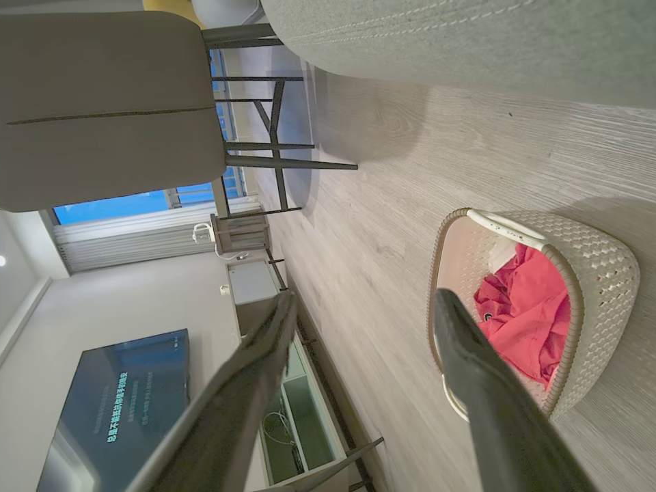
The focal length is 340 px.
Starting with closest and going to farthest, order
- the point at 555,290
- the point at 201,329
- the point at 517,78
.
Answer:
the point at 517,78 < the point at 555,290 < the point at 201,329

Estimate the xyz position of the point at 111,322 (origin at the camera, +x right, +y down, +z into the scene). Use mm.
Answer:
(-1699, 604, 2811)

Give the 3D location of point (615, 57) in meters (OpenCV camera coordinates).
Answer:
(0.116, -0.077, 0.122)

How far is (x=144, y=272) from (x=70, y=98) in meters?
2.943

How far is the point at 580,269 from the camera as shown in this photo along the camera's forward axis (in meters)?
0.300

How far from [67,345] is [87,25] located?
263.3cm

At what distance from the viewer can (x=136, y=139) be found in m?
0.860

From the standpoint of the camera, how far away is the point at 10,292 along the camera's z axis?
307.5cm

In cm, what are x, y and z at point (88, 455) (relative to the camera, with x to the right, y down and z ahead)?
(-123.8, 108.7, 183.3)

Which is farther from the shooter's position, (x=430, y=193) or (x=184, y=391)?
(x=184, y=391)

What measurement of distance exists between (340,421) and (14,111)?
2090 millimetres

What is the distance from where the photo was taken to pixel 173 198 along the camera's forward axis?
11.230 feet

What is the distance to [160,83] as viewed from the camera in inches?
33.10

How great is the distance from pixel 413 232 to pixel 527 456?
0.809 metres

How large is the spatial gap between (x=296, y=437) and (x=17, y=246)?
3.190 meters

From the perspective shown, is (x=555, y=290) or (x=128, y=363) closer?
(x=555, y=290)

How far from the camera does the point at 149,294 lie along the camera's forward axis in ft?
10.157

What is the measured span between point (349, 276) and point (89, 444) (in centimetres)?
170.9

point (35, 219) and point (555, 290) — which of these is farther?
point (35, 219)

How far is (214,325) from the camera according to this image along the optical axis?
105.41 inches

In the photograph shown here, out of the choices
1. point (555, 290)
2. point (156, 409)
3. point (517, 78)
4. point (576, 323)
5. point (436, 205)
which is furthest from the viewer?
point (156, 409)

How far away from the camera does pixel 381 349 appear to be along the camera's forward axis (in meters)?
1.212

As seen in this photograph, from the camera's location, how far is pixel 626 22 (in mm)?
105
